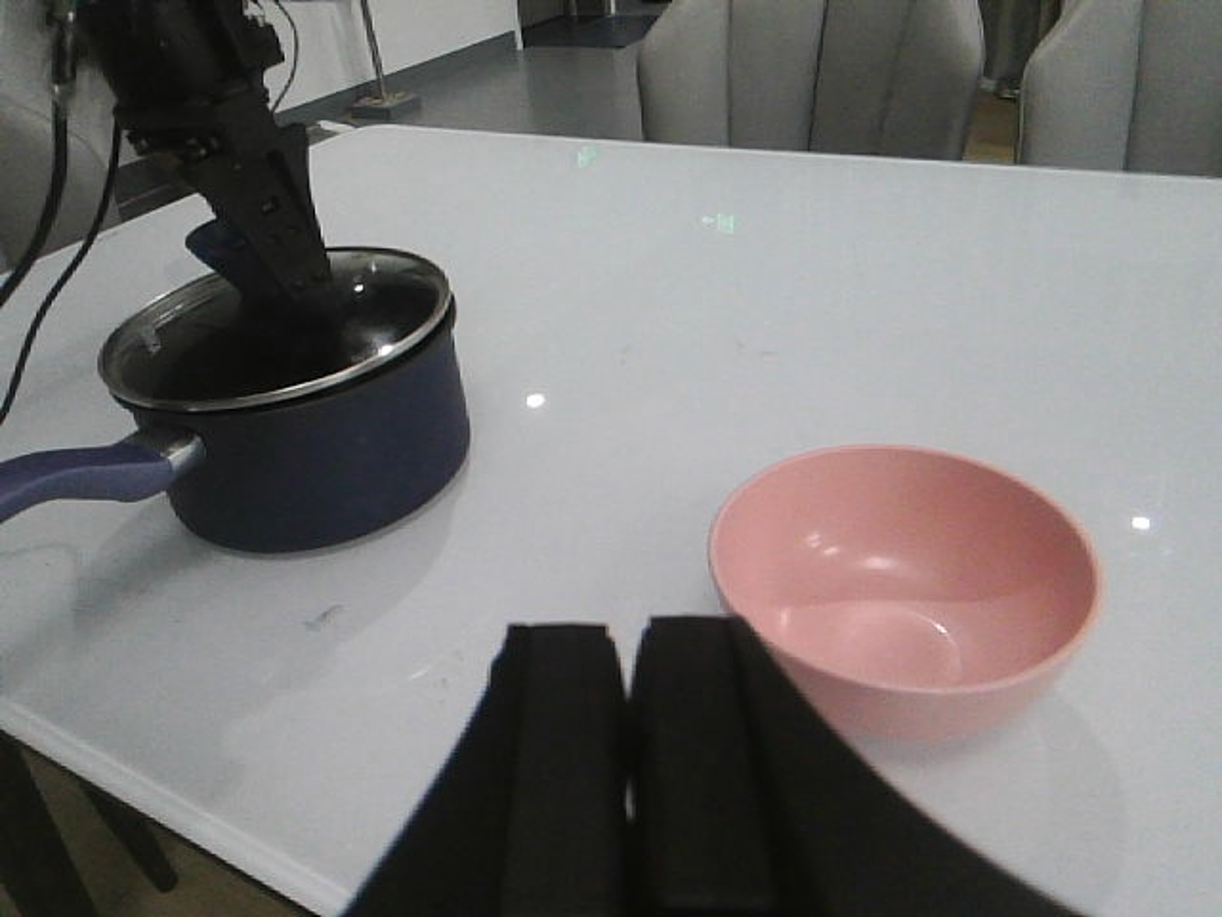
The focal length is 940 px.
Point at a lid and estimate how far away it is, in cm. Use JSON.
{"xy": [197, 352], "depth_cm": 43.7}
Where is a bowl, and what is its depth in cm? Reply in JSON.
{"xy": [919, 591], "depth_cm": 38.7}
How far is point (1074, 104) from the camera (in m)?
1.124
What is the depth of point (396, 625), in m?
0.415
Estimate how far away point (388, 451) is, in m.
0.450
